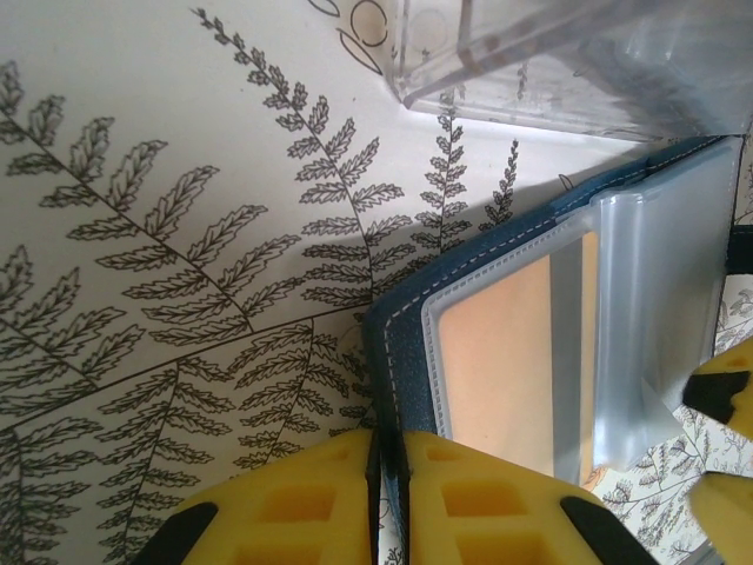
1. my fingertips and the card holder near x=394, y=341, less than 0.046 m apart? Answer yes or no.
Yes.
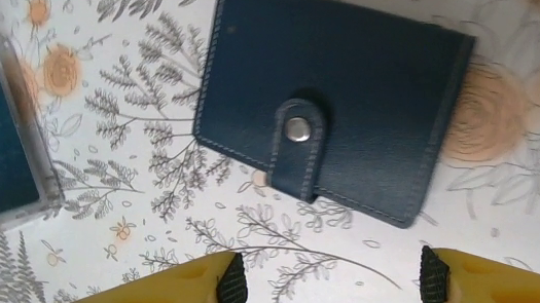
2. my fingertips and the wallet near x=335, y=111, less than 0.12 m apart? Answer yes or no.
Yes.
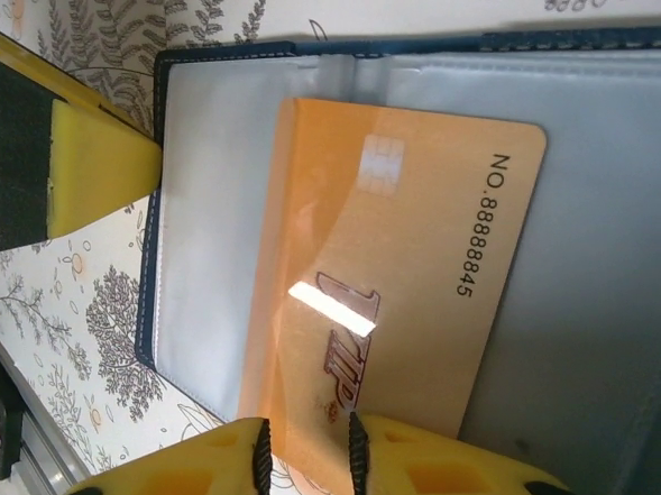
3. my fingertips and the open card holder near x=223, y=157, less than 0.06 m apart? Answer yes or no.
No.
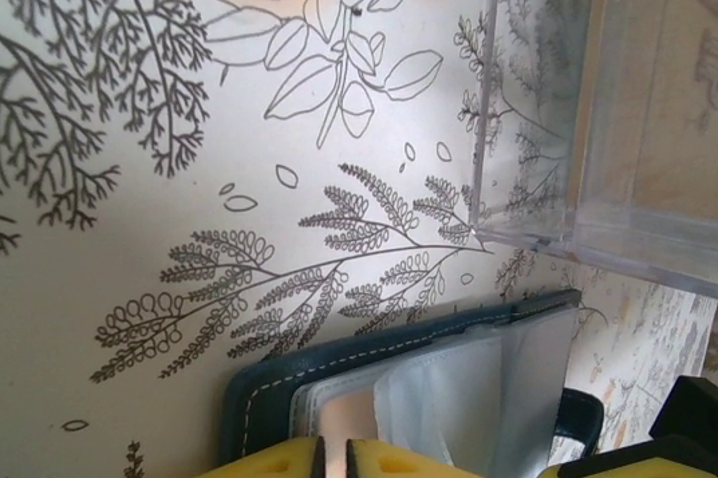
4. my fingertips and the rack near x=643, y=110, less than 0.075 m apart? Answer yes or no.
No.
